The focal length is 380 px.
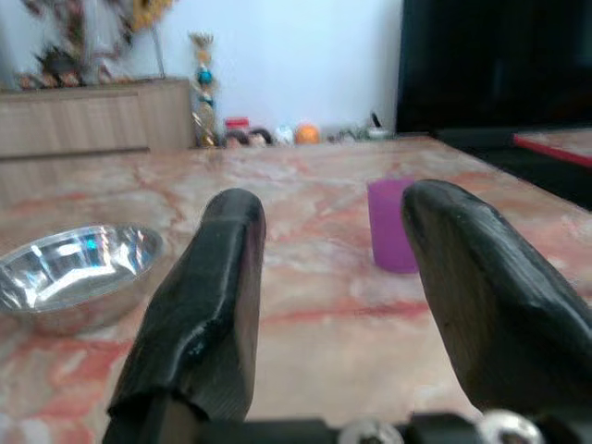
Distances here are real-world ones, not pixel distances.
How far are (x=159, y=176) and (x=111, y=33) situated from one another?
0.834 metres

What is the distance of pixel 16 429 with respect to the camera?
0.759 ft

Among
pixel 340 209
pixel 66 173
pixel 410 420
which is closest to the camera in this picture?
pixel 410 420

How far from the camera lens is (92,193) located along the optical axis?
26.83 inches

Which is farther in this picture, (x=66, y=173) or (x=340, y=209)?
(x=66, y=173)

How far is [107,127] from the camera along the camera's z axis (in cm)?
106.2

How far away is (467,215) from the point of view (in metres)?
0.072

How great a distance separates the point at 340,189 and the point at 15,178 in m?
1.038

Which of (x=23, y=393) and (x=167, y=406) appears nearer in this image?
(x=167, y=406)

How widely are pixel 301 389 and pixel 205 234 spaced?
20.7 centimetres

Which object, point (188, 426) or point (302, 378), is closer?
point (188, 426)

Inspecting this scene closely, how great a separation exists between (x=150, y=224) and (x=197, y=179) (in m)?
0.221

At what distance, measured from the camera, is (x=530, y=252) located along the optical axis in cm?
6.4

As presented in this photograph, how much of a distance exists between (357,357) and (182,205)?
0.410 metres

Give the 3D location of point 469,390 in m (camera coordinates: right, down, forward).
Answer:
(0.035, 0.035, 0.075)

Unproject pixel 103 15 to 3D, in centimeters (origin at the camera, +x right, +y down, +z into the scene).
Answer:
(-64.3, -68.0, 125.3)

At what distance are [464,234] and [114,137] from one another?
1.172m

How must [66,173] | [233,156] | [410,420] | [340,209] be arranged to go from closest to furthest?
[410,420]
[340,209]
[233,156]
[66,173]

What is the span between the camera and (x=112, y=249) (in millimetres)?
377

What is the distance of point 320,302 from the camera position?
33.3cm

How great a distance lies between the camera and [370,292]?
0.344 m

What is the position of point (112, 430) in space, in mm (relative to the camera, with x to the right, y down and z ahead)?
(-27, 32, 55)

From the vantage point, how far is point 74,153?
1091 millimetres
